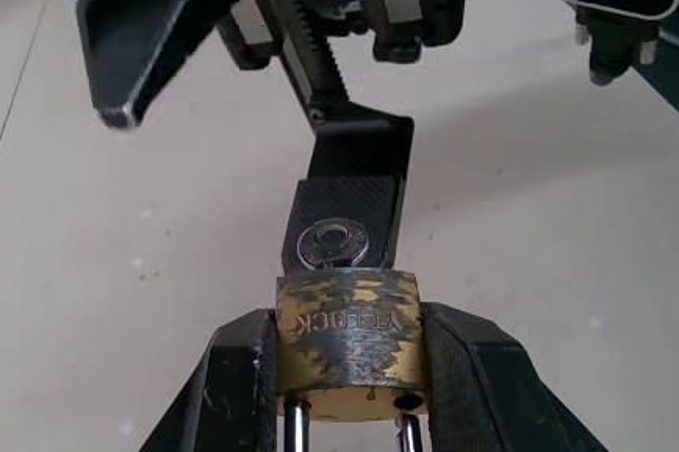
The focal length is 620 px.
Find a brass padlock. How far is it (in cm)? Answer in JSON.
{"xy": [354, 362], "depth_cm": 9.0}
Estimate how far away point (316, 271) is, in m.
0.098
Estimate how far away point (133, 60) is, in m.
0.069
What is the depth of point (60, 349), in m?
0.271
